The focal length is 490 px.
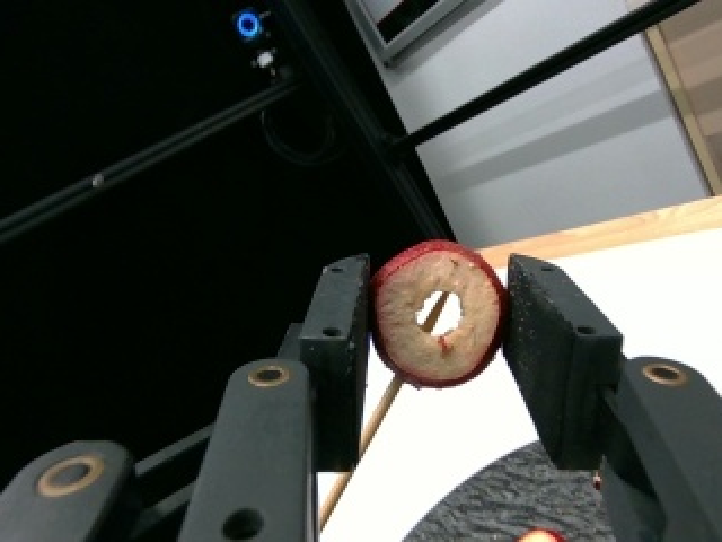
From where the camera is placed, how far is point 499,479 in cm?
22.1

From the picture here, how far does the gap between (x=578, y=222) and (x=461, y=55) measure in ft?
2.199

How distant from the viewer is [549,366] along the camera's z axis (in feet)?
0.264

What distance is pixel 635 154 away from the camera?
1395 millimetres

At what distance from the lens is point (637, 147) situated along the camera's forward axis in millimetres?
1383

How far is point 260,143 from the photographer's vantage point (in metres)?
1.416

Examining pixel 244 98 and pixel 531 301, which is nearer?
pixel 531 301

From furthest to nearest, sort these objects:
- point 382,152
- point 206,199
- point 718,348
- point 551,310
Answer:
point 382,152 → point 206,199 → point 718,348 → point 551,310

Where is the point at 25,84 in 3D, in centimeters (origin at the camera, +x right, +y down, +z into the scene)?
(-70.1, -39.2, 108.3)

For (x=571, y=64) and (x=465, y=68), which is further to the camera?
(x=465, y=68)

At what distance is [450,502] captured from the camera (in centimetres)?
22.6

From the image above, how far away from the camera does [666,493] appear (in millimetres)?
51

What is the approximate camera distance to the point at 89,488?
0.179 ft

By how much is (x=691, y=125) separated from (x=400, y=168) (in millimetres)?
840

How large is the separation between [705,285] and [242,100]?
4.327 ft

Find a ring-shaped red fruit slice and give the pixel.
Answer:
(438, 312)

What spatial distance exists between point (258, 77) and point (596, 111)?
0.995 metres

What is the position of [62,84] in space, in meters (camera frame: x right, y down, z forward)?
(-0.652, -0.409, 1.123)
